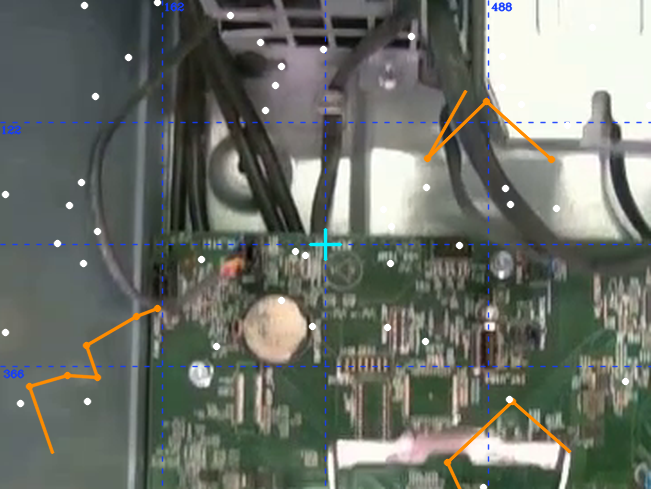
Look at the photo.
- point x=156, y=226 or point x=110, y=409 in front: point x=110, y=409
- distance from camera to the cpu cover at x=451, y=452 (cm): 22
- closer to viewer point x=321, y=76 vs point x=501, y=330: point x=501, y=330
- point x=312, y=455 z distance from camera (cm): 22
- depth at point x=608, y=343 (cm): 22
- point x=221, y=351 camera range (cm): 23
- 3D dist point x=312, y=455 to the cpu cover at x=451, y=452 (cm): 4
